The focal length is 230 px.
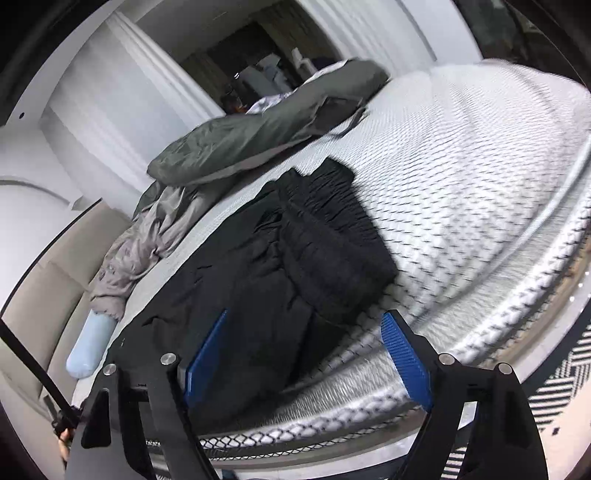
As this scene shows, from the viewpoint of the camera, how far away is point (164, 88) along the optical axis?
4.297 ft

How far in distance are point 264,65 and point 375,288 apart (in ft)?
15.074

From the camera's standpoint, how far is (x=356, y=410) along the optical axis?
0.132 meters

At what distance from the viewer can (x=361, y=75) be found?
531 millimetres

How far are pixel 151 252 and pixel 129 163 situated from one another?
1.582 meters

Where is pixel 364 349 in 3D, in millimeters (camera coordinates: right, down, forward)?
(44, 70, 150)

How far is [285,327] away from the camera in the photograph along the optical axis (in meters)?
0.136

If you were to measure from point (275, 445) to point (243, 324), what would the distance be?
117 mm

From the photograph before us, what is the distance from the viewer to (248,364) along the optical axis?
0.137 metres

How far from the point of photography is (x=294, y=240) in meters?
0.171

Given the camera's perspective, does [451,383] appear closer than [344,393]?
Yes

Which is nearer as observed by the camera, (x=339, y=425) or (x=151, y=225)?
(x=339, y=425)

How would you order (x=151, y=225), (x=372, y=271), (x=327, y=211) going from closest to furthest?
1. (x=372, y=271)
2. (x=327, y=211)
3. (x=151, y=225)

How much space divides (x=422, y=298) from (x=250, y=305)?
0.123 meters

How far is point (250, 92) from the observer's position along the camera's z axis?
10.210ft

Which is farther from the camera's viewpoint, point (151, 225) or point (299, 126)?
point (151, 225)

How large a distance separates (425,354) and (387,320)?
0.035 m

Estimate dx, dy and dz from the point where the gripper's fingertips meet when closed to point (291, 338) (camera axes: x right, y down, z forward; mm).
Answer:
(-9, 17, 4)

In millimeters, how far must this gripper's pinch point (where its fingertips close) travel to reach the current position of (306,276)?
25

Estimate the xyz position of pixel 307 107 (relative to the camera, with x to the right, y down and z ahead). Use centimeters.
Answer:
(0.9, -36.4, 48.7)

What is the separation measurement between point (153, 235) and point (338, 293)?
3.053 feet

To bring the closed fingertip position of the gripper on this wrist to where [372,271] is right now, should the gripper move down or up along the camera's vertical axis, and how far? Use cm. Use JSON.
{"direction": "up", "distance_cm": 2.6}

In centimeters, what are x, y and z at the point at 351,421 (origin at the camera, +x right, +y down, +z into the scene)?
(3.4, 12.2, 12.9)

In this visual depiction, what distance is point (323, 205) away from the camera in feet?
0.593

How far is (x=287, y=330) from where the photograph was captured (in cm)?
13.5

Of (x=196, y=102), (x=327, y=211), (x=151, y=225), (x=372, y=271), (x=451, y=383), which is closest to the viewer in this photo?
(x=451, y=383)

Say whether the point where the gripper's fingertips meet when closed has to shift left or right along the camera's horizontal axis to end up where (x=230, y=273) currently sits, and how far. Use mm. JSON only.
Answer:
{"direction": "left", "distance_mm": 76}
